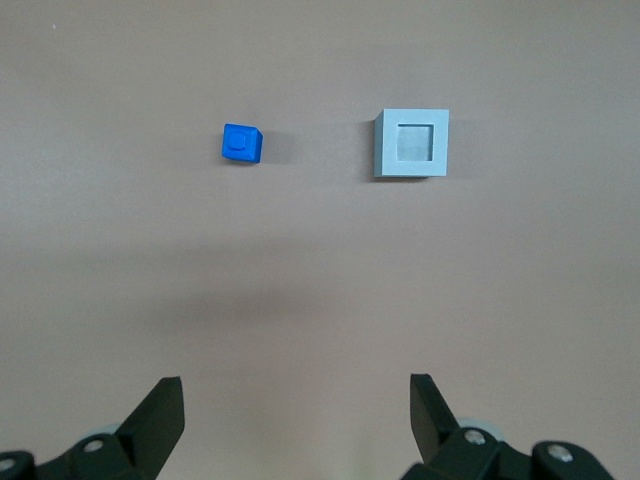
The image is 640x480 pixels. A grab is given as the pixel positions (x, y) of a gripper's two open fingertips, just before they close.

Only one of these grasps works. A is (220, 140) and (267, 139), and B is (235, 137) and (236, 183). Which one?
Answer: A

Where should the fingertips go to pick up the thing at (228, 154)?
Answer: [[220, 141], [265, 147]]

